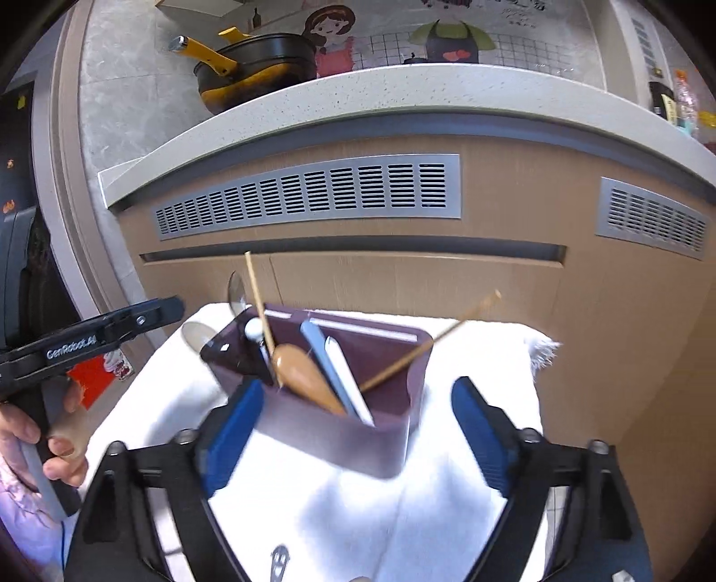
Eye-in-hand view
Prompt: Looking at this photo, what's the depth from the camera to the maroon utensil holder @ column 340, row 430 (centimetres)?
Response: Approximately 16.9 centimetres.

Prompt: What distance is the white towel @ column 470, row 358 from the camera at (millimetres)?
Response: Approximately 315 millimetres.

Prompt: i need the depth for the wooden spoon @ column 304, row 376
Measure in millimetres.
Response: Approximately 199 millimetres.

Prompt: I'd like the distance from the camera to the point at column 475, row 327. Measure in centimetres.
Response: Approximately 36.1 centimetres.

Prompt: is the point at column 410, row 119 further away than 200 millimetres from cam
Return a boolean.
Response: True

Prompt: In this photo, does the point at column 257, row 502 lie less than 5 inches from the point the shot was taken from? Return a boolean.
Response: False

